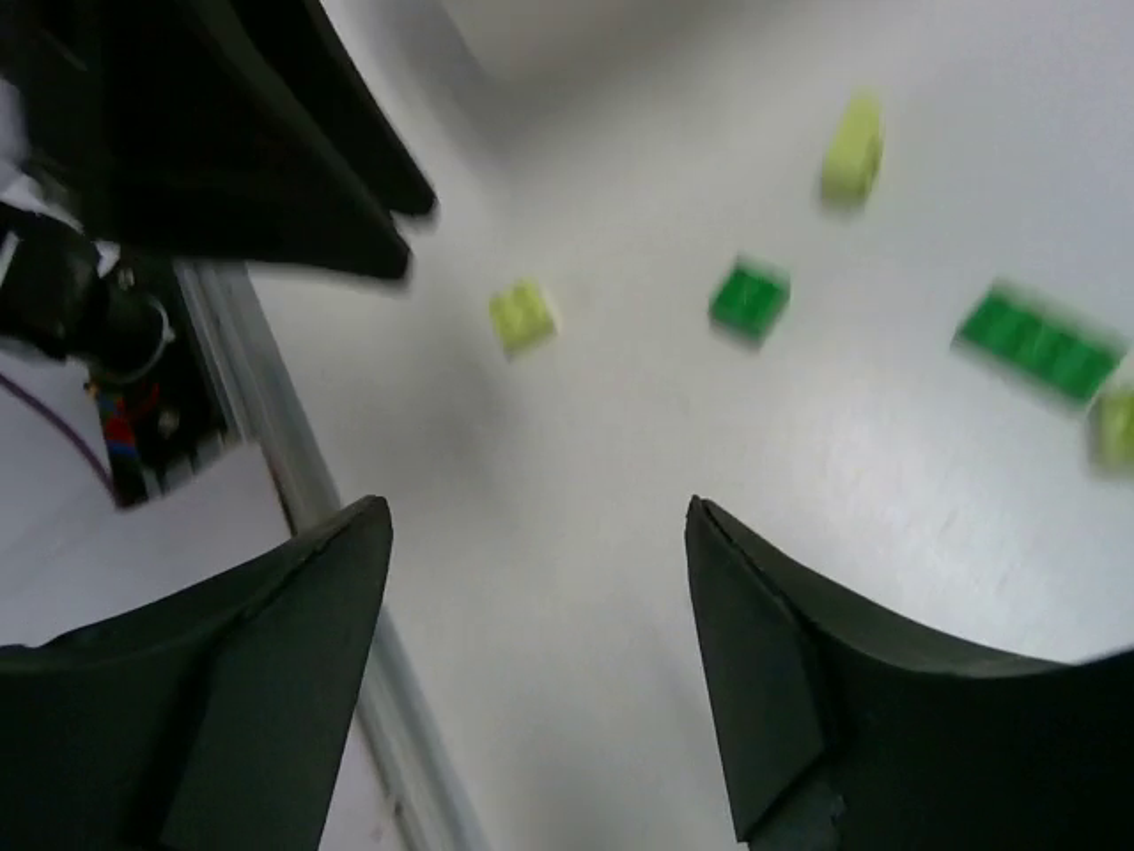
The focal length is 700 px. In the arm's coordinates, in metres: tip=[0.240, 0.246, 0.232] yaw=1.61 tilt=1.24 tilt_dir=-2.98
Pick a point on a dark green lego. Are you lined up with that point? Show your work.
Dark green lego: pixel (1017, 328)
Spot straight below the gripper: (704, 607)
Offset right in the image ≈ 0.158 m
Offset up in the image ≈ 0.123 m
Image right, in the arm's axes = (cos(yaw), sin(yaw)) = (cos(1.61), sin(1.61)) = (-0.039, 0.999)
Image up, in the arm's axes = (-sin(yaw), cos(yaw)) = (-0.999, -0.039)
Move = offset right · image right + offset up · image up = 0.158 · (-0.039, 0.999) + 0.123 · (-0.999, -0.039) = (-0.129, 0.153) m
Goal = tip + move = (0.240, 0.246) + (-0.129, 0.153) = (0.111, 0.399) m
Length of the move = √((-0.129)² + 0.153²) = 0.200 m
Lined up (within 0.02 m)? 0.200 ≥ 0.02, so no
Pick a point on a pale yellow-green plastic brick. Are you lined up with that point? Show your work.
Pale yellow-green plastic brick: pixel (521, 314)
Spot straight below the gripper: (704, 607)
Offset right in the image ≈ -0.094 m
Offset up in the image ≈ 0.169 m
Image right, in the arm's axes = (cos(yaw), sin(yaw)) = (cos(1.61), sin(1.61)) = (-0.039, 0.999)
Image up, in the arm's axes = (-sin(yaw), cos(yaw)) = (-0.999, -0.039)
Move = offset right · image right + offset up · image up = -0.094 · (-0.039, 0.999) + 0.169 · (-0.999, -0.039) = (-0.165, -0.100) m
Goal = tip + move = (0.240, 0.246) + (-0.165, -0.100) = (0.075, 0.146) m
Length of the move = √((-0.165)² + (-0.100)²) = 0.193 m
Lined up (within 0.02 m)? 0.193 ≥ 0.02, so no
